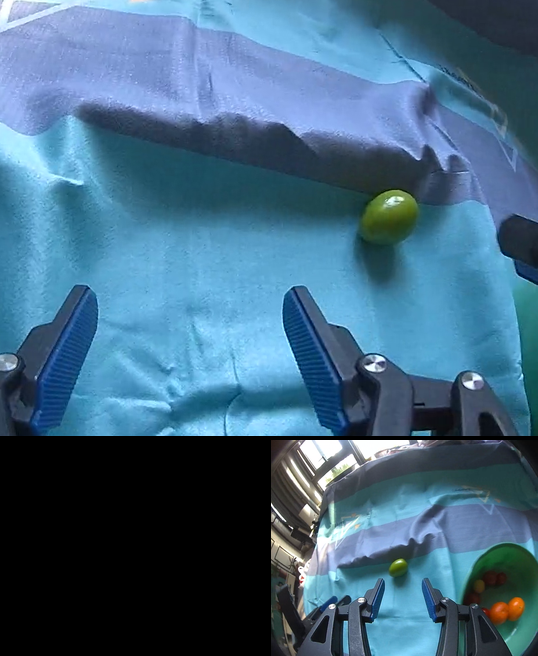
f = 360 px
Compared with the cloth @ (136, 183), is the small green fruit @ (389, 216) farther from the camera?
Yes
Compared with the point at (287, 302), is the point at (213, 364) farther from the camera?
Yes
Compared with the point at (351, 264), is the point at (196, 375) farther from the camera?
No
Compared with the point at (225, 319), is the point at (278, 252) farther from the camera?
Yes
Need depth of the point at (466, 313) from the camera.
Roughly 22.1cm.
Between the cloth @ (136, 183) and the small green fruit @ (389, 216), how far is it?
Around 14.7cm, point to point.
